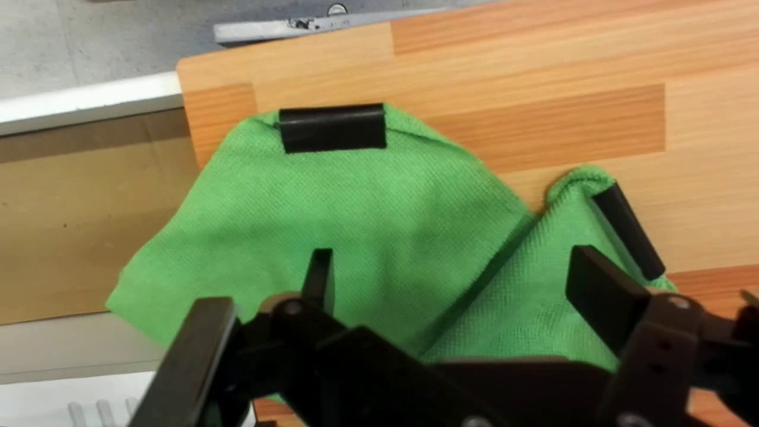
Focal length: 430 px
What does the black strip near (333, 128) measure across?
0.8 in
